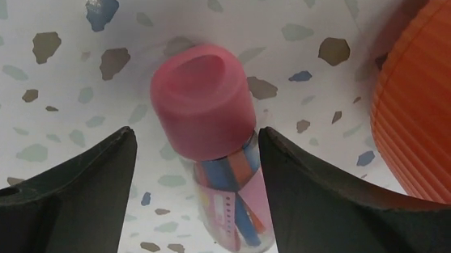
To reach the round orange organiser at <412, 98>, the hand has to go right.
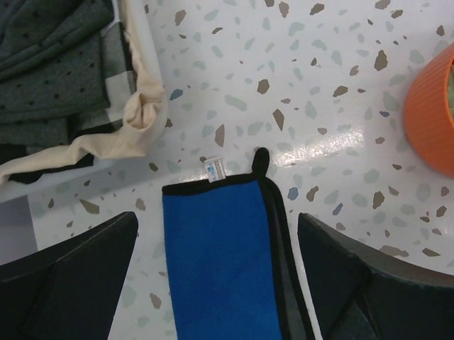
To reach the round orange organiser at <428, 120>, the hand has to go right.
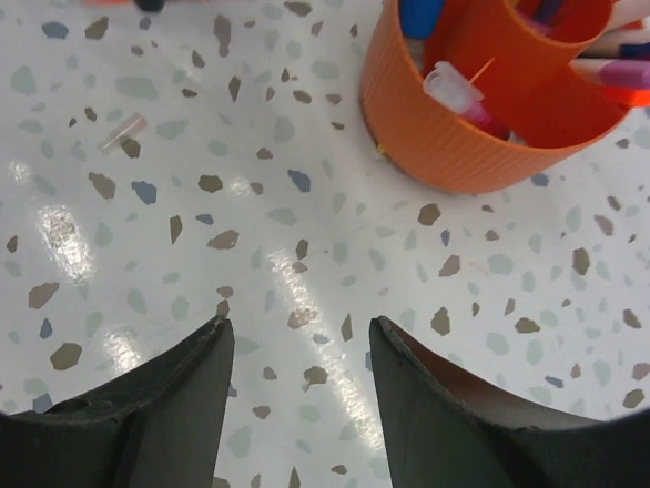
To reach the small blue cylinder at <419, 22>, the hand has to go right.
